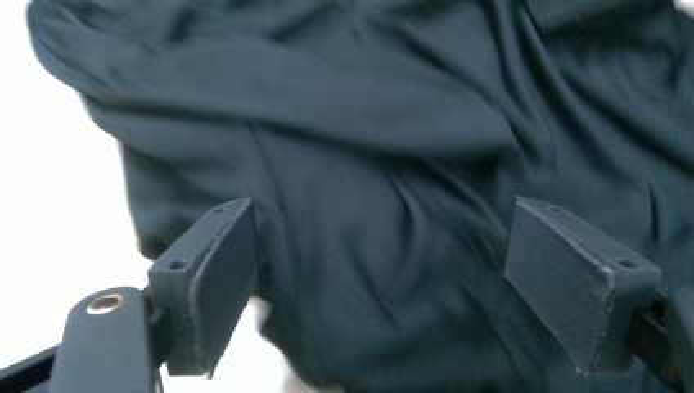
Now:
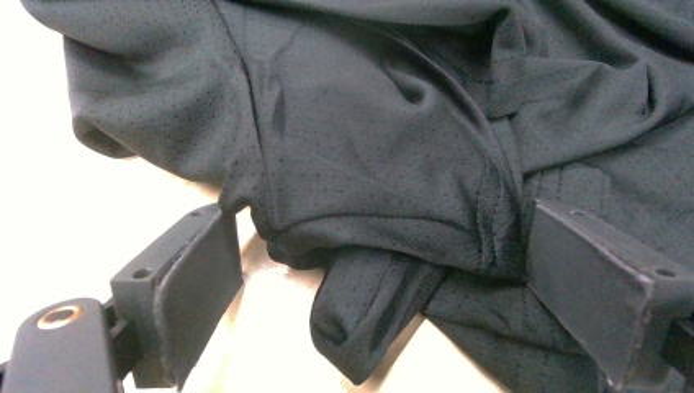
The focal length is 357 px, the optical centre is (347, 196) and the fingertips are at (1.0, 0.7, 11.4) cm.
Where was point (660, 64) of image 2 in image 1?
[663, 185]
